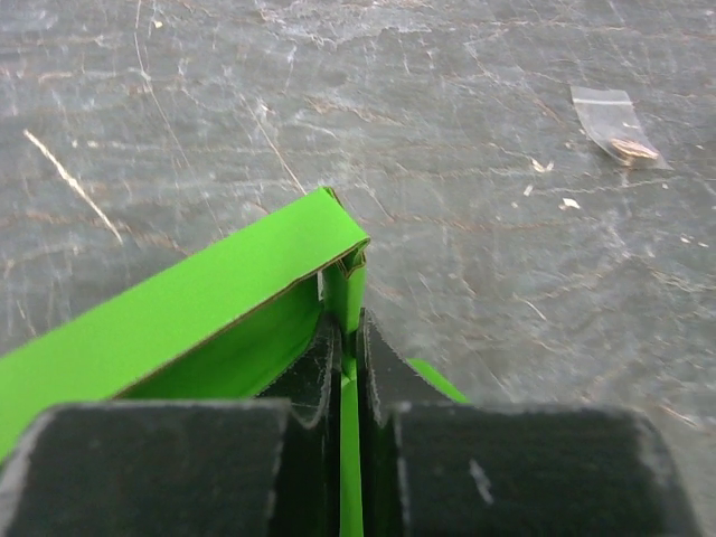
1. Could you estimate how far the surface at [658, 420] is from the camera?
About 7.2 inches
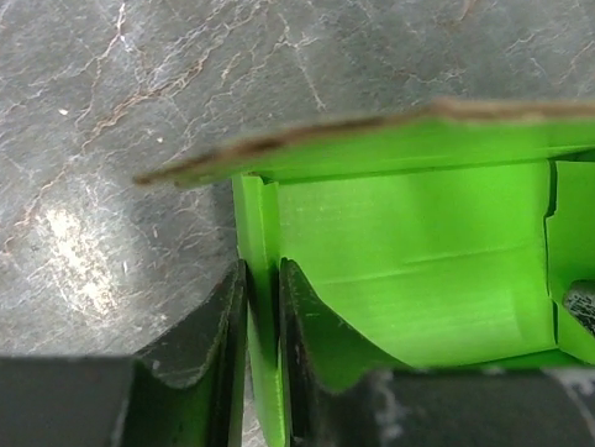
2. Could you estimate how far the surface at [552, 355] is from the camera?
About 7.3 inches
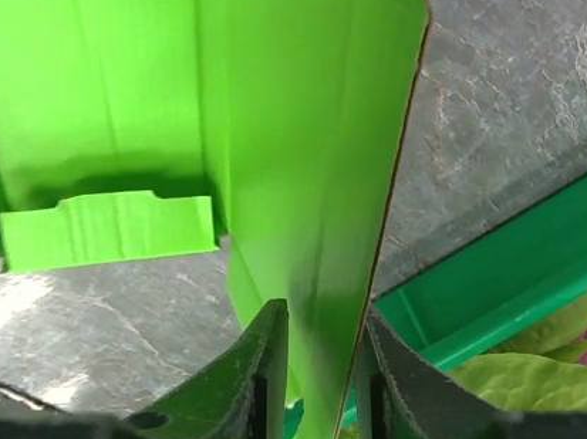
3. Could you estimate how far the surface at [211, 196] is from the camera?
About 8.9 inches
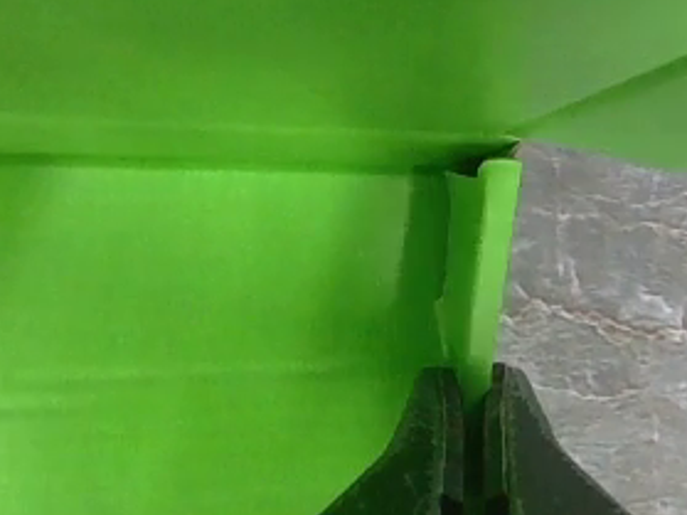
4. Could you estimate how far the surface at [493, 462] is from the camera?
About 4.2 inches
